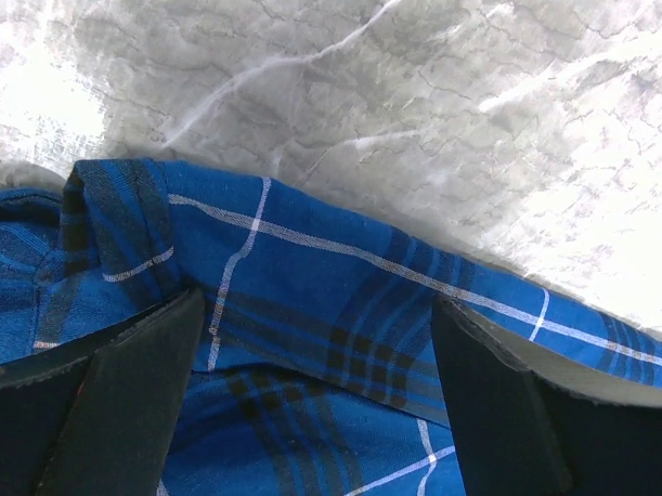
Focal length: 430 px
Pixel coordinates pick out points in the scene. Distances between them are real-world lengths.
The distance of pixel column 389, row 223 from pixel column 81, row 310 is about 10.6 cm.
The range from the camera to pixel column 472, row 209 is 16.0 cm.
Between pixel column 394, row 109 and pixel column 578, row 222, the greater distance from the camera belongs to pixel column 578, row 222.
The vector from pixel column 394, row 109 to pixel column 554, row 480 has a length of 10.7 cm.
